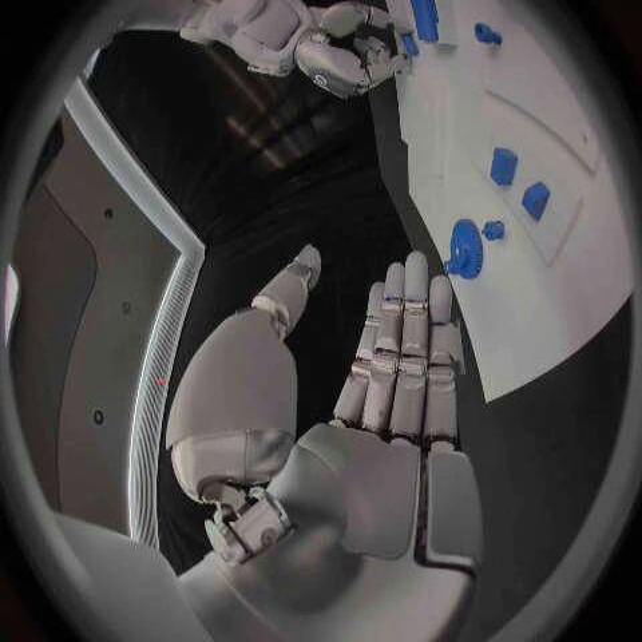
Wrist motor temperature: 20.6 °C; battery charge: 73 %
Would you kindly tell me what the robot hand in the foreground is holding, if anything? The foreground hand is open and does not appear to be holding anything.
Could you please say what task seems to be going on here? The robot seems to be getting ready to handle or assemble the blue parts on the white surface.
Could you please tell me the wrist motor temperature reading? 20.6 °C
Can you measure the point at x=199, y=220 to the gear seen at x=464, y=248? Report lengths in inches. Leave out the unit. 63.0
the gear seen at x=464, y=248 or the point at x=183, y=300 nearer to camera gear seen at x=464, y=248
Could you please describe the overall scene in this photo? A grey robotic hand with an open palm fills the lower part of the view, and another robotic hand is visible near the top. On the right is a white surface with several blue parts on it, including a toothed wheel. The surroundings are mostly dark, with a grey panel that has a bright edge on the left.
